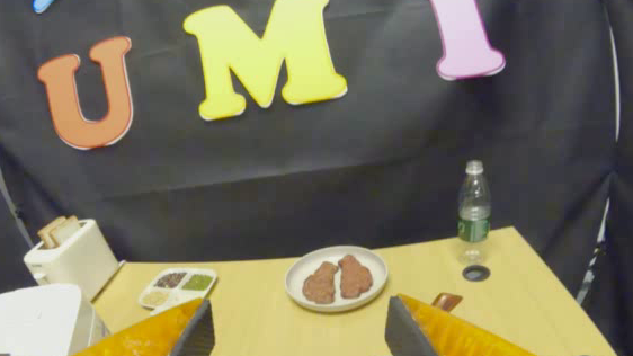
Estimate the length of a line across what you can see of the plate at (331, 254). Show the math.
Actual size ≈ 20.3 cm
Edges: (286, 286), (388, 271)
Size in pixels = √((388 - 286)² + (286 - 271)²) = 103 px
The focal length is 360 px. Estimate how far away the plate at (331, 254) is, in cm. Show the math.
Distance from the camera = focal length · actual size / size in pixels = 360 · 20.3 / 103 = 71.0 cm
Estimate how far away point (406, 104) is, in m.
0.81
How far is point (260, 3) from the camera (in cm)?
81.1
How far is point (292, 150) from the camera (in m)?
0.86
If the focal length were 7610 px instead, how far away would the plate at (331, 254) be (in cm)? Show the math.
Distance from the camera = focal length · actual size / size in pixels = 7610 · 20.3 / 103 = 1499.8 cm
